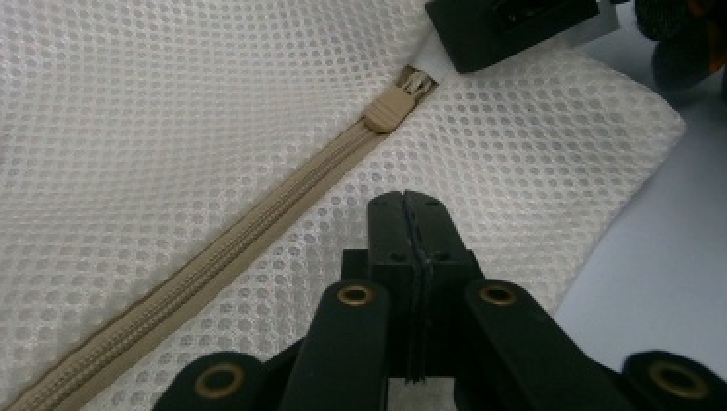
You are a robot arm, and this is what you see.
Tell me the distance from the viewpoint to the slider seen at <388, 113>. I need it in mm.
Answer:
131 mm
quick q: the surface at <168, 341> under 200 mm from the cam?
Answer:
Yes
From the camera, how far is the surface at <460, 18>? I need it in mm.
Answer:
129 mm
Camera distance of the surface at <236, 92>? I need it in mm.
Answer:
137 mm
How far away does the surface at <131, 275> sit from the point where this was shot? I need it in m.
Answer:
0.097 m
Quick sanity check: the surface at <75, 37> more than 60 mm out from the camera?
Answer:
Yes
